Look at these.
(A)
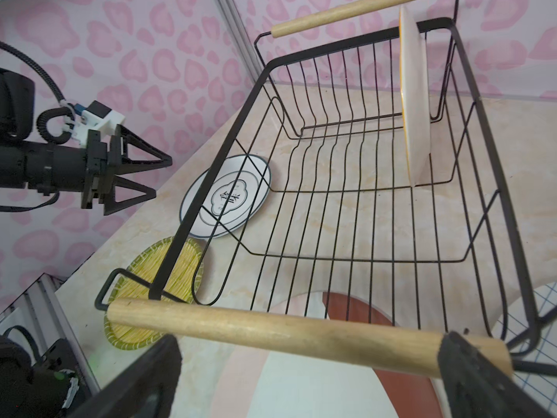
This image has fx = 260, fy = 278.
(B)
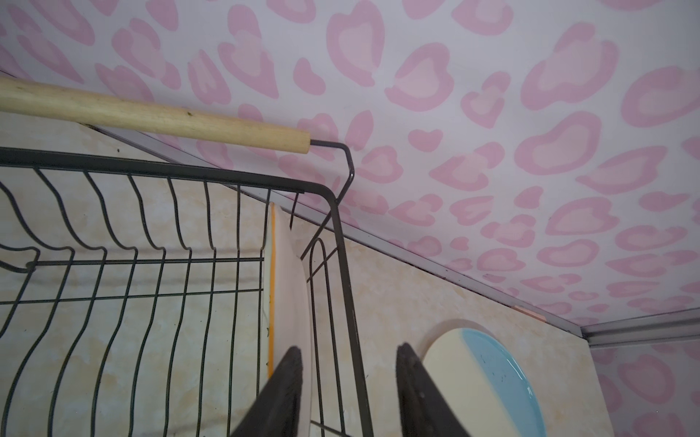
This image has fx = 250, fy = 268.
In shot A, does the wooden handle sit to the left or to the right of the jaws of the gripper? Right.
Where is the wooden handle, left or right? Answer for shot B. Left.
